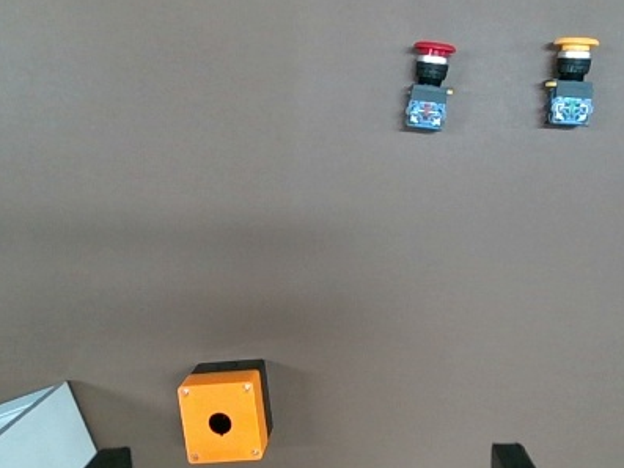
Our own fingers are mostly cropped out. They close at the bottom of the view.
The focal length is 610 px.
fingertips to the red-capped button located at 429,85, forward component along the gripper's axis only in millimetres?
roughly 406 mm
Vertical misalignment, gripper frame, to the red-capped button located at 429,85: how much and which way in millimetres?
149 mm up
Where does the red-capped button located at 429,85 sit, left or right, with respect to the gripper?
right
